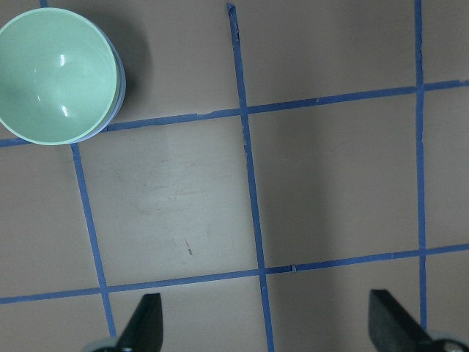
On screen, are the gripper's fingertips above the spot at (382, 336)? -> yes
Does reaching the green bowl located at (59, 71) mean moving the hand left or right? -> left
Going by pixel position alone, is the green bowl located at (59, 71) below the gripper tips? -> no
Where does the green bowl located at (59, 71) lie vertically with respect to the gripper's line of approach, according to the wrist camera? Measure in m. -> up: 0.162
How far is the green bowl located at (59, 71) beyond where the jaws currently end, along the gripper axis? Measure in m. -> 0.300
